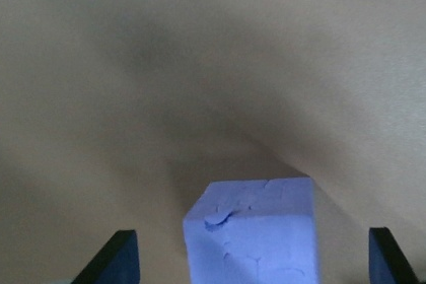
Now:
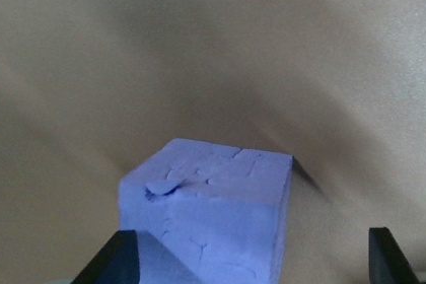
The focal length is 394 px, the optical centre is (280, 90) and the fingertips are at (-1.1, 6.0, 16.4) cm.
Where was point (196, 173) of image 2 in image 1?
[239, 204]
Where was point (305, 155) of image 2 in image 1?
[320, 176]
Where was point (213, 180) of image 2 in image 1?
[254, 206]
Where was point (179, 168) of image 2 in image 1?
[224, 203]
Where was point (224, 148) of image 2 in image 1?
[254, 182]
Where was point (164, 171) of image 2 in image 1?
[214, 207]
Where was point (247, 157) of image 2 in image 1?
[275, 185]
